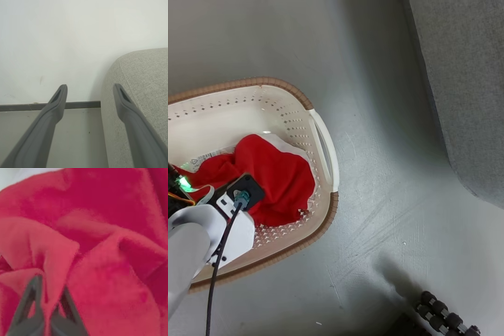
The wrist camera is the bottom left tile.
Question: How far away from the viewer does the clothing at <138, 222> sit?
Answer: 150 millimeters

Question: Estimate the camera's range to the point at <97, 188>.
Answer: 153 millimeters

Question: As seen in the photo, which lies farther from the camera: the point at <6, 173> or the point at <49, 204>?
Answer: the point at <6, 173>

